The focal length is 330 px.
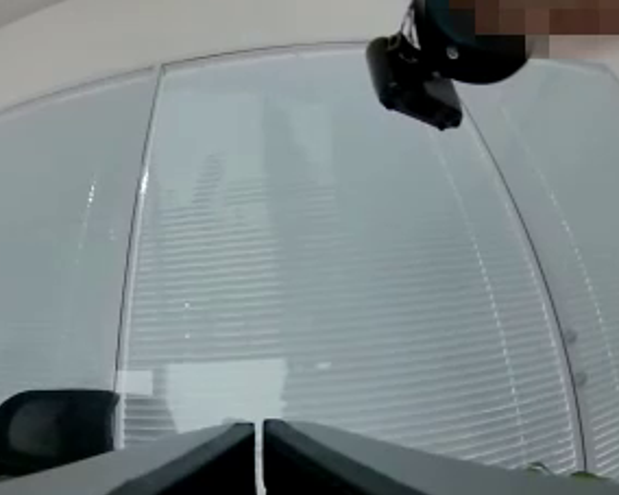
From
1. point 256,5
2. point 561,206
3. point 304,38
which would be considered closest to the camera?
point 561,206

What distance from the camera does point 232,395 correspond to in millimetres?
659

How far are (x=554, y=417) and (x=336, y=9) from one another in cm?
172.0

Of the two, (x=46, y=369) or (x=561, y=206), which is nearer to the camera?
(x=46, y=369)

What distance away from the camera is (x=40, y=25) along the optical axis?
58.06 inches

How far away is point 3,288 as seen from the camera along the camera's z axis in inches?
28.39

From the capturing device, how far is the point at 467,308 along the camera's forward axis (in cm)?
77.7

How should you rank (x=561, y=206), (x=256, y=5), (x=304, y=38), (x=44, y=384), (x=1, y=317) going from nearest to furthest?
(x=44, y=384) < (x=1, y=317) < (x=561, y=206) < (x=304, y=38) < (x=256, y=5)

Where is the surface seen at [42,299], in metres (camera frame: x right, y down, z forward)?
(-0.726, 0.136, 0.716)

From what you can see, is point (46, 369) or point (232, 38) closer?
point (46, 369)

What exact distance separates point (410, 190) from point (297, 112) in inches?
17.56

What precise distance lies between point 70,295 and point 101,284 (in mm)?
97

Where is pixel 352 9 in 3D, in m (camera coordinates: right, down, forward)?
(0.223, -1.107, 1.377)

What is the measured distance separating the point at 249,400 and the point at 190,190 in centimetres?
58.8

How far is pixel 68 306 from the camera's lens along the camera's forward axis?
2.340 ft

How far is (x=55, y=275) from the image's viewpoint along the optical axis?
0.750m

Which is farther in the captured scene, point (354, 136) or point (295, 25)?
point (295, 25)

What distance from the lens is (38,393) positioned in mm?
523

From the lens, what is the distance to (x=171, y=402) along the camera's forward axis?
2.105 feet

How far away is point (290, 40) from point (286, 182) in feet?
2.411

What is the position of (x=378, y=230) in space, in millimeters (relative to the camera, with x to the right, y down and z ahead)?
(180, -46, 863)

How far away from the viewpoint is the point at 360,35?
4.162 feet

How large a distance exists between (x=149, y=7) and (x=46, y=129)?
3.092 feet
